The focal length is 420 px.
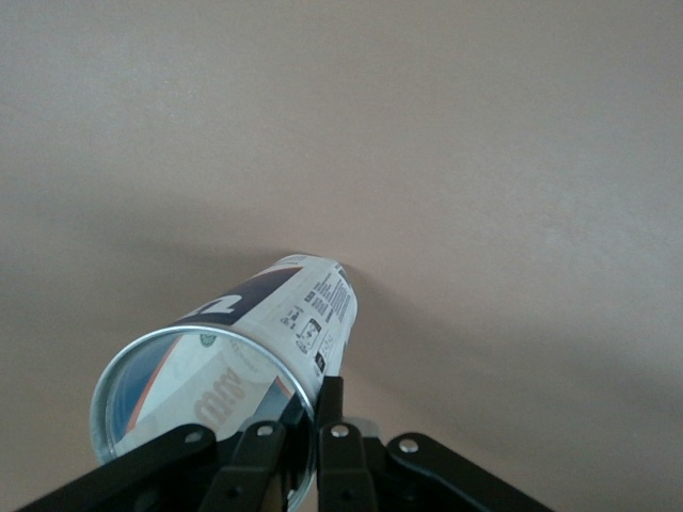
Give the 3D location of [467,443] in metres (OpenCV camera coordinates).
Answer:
(0.105, 0.156, 0.350)

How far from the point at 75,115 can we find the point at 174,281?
0.154 metres

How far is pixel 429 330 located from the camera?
340 mm

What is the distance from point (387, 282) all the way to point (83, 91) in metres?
0.288

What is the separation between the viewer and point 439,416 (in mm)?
348

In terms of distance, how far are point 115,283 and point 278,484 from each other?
0.309 meters

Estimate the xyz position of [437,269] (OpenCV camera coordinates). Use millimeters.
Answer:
(74, 7, 334)

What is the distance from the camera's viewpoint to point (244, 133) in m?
0.327

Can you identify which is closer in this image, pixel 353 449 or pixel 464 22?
pixel 353 449

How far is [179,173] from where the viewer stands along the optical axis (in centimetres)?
33.3

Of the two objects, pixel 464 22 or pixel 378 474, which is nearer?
pixel 378 474

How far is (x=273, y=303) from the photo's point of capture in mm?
173

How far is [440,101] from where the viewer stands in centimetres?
31.9

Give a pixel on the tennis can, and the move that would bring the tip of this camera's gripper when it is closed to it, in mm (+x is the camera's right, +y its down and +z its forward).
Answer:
[287, 310], offset (-13, -41, 7)

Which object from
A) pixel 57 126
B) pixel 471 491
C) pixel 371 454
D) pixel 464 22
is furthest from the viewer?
pixel 57 126

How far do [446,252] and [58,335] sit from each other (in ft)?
1.103

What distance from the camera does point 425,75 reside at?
1.042 ft

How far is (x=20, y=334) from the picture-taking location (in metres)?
0.353
